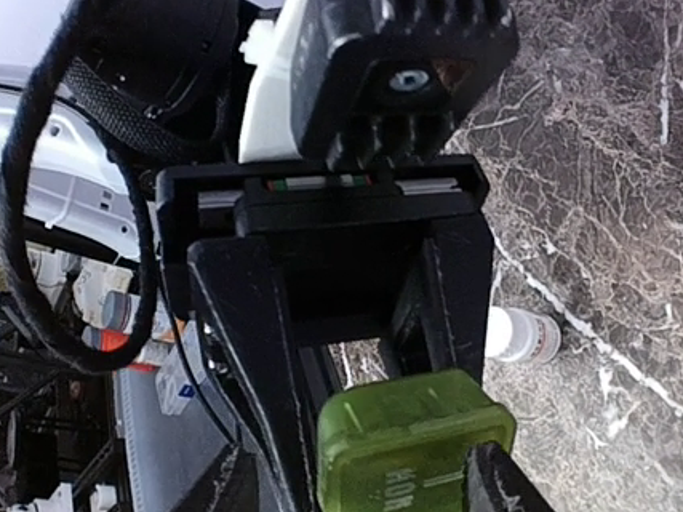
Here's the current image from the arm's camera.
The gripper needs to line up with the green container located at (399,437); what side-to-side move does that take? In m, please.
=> right by 0.007 m
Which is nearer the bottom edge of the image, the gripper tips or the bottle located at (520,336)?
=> the gripper tips
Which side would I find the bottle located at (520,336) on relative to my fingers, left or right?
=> right
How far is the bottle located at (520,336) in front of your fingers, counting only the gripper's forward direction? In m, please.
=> 0.165 m
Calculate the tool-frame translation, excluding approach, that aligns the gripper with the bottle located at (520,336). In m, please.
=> right by 0.090 m, down by 0.112 m
